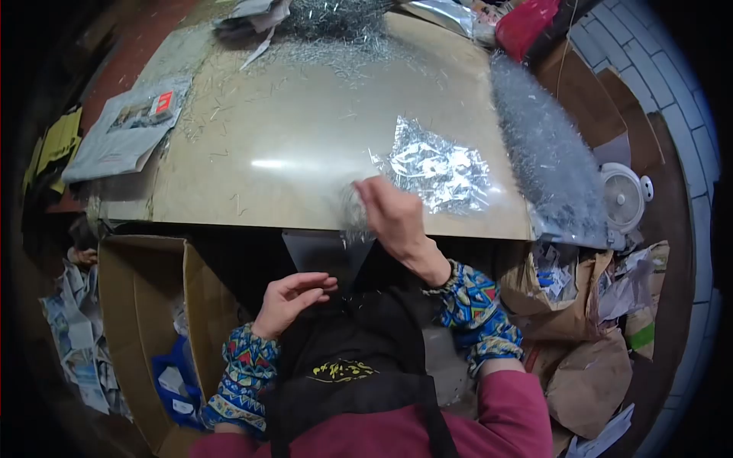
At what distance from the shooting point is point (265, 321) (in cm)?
30.1

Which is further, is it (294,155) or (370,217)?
(294,155)

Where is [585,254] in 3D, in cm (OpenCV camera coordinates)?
(89.0, 7.9, 64.9)

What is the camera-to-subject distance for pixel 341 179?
1.186 feet

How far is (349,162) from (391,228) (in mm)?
159

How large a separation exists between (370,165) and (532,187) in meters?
0.37

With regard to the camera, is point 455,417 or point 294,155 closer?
point 455,417

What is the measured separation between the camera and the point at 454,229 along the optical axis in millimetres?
406

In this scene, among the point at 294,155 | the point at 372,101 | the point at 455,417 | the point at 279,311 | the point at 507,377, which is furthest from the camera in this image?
the point at 372,101

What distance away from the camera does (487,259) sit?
2.242 feet

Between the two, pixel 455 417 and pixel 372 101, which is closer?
pixel 455 417

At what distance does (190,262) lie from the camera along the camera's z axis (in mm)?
340

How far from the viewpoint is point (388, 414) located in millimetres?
224

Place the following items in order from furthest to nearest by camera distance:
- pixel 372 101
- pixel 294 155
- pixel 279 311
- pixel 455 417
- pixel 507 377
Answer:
pixel 372 101 > pixel 294 155 > pixel 279 311 > pixel 507 377 > pixel 455 417

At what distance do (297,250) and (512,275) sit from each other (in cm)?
57.0

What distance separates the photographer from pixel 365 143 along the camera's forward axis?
14.95 inches

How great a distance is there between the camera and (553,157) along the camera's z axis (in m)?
0.42

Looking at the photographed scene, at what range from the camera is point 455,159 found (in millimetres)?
401

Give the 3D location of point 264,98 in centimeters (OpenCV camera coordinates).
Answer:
(-19.3, -25.5, 35.4)

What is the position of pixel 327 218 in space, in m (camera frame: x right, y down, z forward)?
(-0.061, -0.025, 0.355)

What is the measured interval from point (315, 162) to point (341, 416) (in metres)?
0.37

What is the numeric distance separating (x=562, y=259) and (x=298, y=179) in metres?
0.91

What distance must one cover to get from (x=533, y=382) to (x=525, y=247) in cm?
44.8
